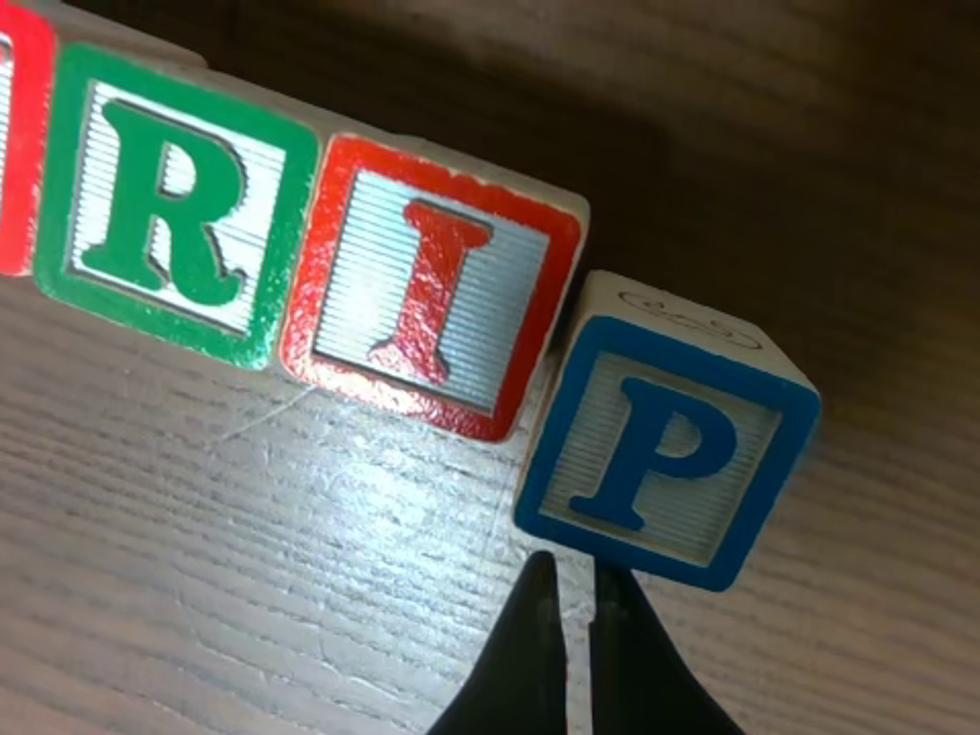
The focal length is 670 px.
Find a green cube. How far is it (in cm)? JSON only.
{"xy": [178, 166], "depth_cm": 7.4}
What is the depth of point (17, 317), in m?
0.112
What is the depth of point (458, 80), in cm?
9.7
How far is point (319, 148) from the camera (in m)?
0.072
